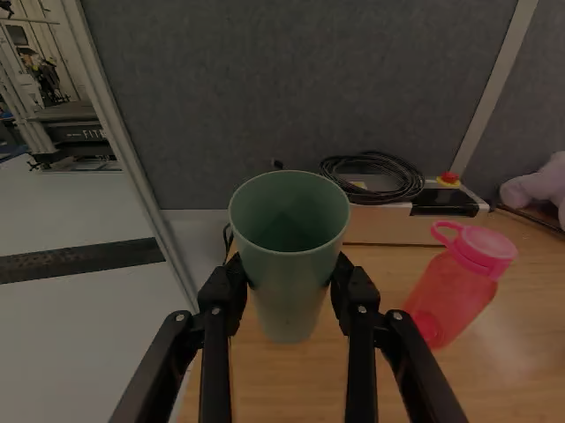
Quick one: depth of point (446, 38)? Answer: 15.5 inches
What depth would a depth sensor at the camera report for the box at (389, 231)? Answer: 16.1 inches
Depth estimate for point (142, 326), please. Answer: 38.8 inches
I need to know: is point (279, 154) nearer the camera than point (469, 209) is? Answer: No
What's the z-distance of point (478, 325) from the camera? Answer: 12.0 inches
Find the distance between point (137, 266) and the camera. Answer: 50.1 inches
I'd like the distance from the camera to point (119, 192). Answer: 77.7 inches
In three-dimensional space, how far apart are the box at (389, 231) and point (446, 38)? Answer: 15.4 inches
